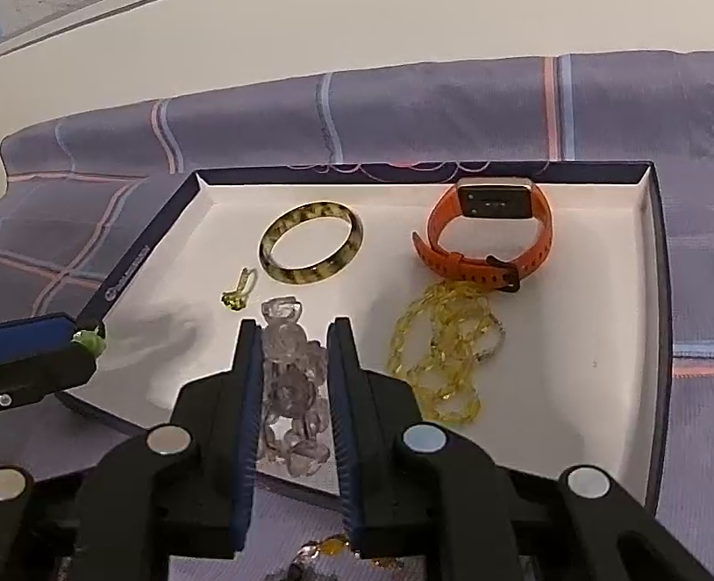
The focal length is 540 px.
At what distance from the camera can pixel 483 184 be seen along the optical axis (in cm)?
27.9

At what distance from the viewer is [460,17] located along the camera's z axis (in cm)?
32.0

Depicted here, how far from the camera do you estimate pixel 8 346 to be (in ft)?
0.619

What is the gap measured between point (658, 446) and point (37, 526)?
18.2 cm

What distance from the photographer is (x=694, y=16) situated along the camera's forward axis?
25.9cm

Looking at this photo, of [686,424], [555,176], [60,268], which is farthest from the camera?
[60,268]

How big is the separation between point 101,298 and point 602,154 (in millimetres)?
337

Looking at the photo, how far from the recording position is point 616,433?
0.197 metres

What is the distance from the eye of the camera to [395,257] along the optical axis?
29.6 centimetres

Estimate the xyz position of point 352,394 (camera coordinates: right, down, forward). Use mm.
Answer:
(-1, 19, 98)

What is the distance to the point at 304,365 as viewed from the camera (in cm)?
12.8

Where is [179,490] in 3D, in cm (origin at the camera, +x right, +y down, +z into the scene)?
(-2.5, 3.1, 7.4)

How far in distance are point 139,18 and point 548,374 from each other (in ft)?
1.385

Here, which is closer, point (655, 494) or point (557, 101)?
point (655, 494)

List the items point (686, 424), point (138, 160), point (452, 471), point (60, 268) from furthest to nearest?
point (138, 160) > point (60, 268) > point (686, 424) > point (452, 471)

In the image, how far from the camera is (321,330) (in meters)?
0.277

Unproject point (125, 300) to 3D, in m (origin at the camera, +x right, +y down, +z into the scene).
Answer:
(-0.144, 0.010, 0.318)

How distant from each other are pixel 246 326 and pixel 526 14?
0.293 m

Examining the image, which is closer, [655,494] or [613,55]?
[655,494]

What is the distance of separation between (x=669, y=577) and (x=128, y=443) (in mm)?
82

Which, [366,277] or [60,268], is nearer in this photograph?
[366,277]

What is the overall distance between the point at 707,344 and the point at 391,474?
19.6 centimetres

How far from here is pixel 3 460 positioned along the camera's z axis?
10.43 inches
